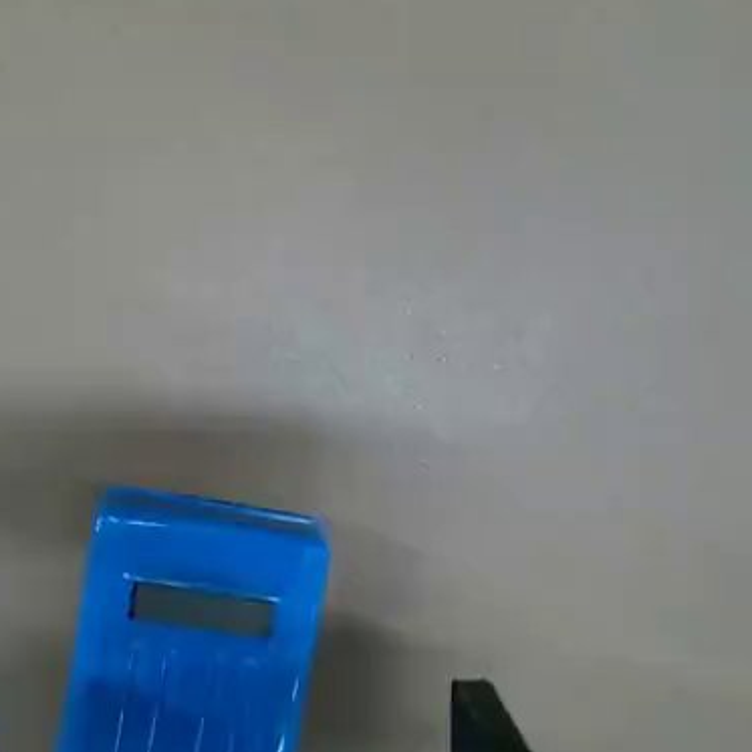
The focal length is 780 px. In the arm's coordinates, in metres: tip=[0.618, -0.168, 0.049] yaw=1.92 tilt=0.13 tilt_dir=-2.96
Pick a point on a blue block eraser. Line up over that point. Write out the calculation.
Blue block eraser: at (188, 686)
Going straight down, the gripper lands at: (230, 669)
Error right in the picture ≈ -0.009 m
Error up in the picture ≈ -0.003 m
Picture right, in the arm's axes = (cos(yaw), sin(yaw)) = (cos(1.92), sin(1.92)) = (-0.342, 0.940)
Picture up, in the arm's axes = (-sin(yaw), cos(yaw)) = (-0.940, -0.342)
Move = error right × picture right + error up × picture up = -0.009 × (-0.342, 0.940) + (-0.003) × (-0.940, -0.342) = (0.006, -0.007) m
Goal = tip + move = (0.618, -0.168) + (0.006, -0.007) = (0.624, -0.175) m
Length of the move = √(0.006² + (-0.007)²) = 0.009 m
Lined up already (within 0.02 m)? 0.009 < 0.02, so yes
